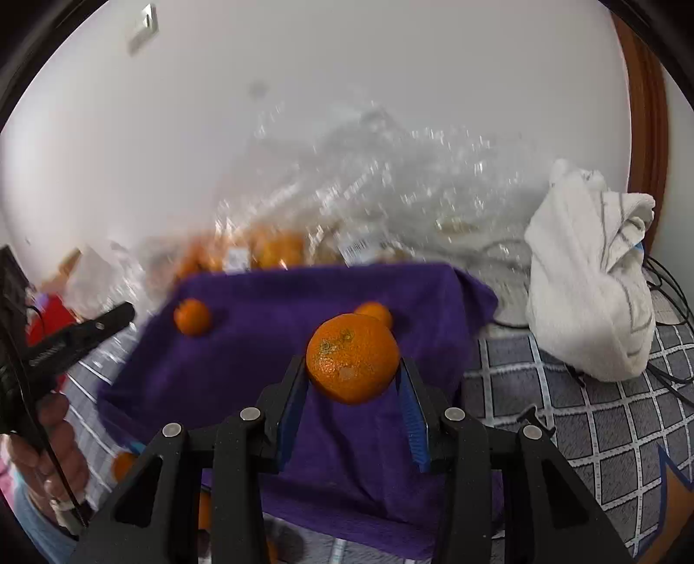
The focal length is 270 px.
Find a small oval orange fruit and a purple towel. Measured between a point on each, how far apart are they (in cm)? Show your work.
Small oval orange fruit: pixel (374, 306), depth ~ 20.6 cm
Purple towel: pixel (350, 482), depth ~ 13.1 cm
Gap across the image ~ 10.4 cm
Depth gap = 20.6 - 13.1 = 7.5 cm
Straight-line distance = sqrt(gap across the image**2 + depth gap**2) = sqrt(10.4**2 + 7.5**2) = 12.8 cm
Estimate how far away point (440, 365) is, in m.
0.163
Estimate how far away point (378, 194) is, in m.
0.292
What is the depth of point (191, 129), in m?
0.317
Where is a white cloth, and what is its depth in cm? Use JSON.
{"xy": [567, 288], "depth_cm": 14.5}
